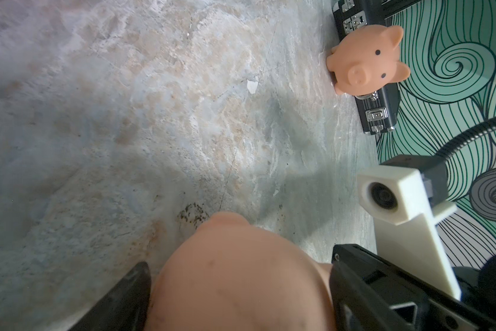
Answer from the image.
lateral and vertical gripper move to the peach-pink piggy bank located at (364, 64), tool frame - right 21.2 centimetres; up 6.7 centimetres
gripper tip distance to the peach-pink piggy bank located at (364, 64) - 37.0 centimetres
